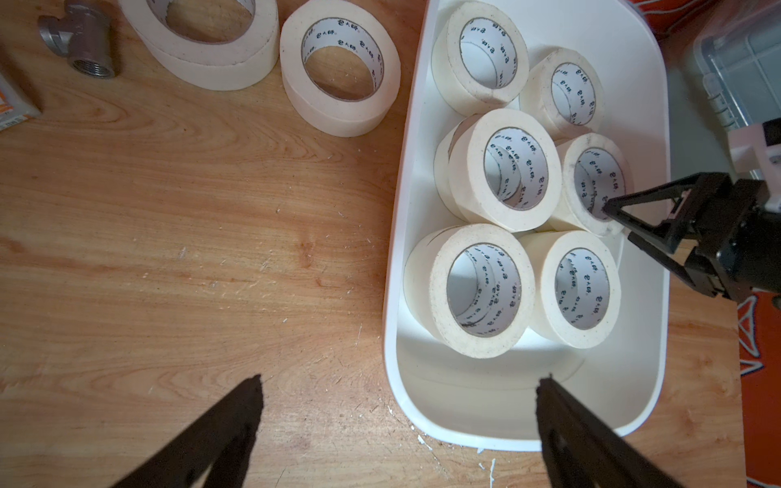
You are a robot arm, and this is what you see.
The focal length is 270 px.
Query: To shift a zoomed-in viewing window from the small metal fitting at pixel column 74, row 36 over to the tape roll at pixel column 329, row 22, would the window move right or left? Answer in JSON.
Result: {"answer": "right"}
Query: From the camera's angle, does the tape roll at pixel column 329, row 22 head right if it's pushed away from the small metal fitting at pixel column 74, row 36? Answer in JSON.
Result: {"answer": "yes"}
